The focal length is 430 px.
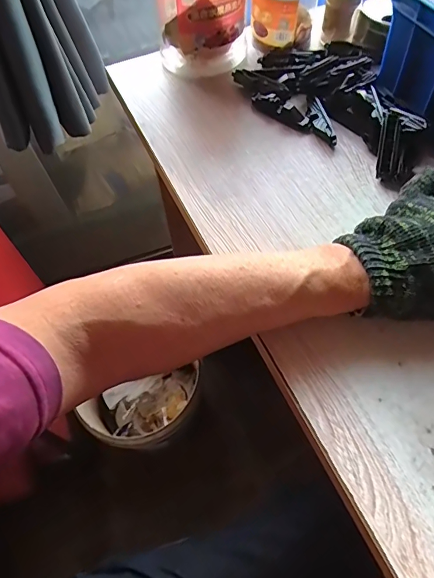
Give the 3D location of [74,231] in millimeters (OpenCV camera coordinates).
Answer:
(-444, -182, 1357)

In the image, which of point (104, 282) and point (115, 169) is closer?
point (104, 282)

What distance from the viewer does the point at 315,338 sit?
0.356m

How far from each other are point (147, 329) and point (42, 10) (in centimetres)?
52.2

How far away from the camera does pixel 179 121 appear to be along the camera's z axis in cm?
51.6

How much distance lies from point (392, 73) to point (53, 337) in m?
0.464

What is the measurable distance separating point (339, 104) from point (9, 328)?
41.8cm

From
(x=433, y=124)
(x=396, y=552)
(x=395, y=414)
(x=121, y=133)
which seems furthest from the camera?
(x=121, y=133)

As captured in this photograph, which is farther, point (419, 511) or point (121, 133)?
point (121, 133)

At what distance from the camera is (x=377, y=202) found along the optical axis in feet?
1.433

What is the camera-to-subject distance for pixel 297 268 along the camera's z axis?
334 millimetres

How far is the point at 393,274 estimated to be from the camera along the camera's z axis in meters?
0.331

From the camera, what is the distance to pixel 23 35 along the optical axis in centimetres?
54.6

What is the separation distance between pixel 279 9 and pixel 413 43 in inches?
6.96

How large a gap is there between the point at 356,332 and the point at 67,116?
0.531 metres

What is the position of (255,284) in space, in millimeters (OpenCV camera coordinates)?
(29, -4, 326)

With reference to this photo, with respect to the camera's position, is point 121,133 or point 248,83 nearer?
point 248,83

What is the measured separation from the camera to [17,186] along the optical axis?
3.707 feet

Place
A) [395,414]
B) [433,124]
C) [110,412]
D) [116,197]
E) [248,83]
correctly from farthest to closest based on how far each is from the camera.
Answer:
[116,197], [110,412], [248,83], [433,124], [395,414]

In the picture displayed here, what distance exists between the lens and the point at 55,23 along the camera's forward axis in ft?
1.921

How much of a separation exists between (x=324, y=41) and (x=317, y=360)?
1.502 feet

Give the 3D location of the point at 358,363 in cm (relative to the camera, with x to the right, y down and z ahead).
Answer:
(11.6, 6.0, 35.1)

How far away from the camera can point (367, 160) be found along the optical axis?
460 mm
